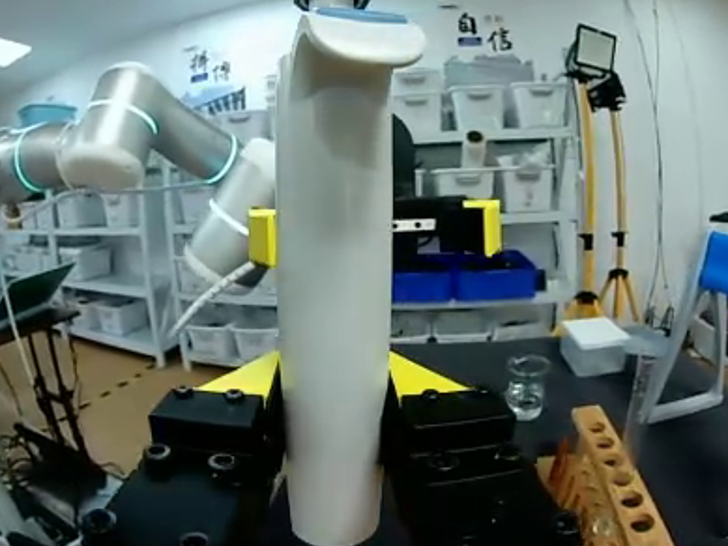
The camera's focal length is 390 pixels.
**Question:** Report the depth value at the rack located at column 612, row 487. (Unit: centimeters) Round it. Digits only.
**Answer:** 25

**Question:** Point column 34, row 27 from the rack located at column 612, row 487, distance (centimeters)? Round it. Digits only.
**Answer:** 391

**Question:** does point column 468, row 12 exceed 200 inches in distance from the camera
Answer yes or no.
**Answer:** no

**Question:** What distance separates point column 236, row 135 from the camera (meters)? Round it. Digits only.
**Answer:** 2.08

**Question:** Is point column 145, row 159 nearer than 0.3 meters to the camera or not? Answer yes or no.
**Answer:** no

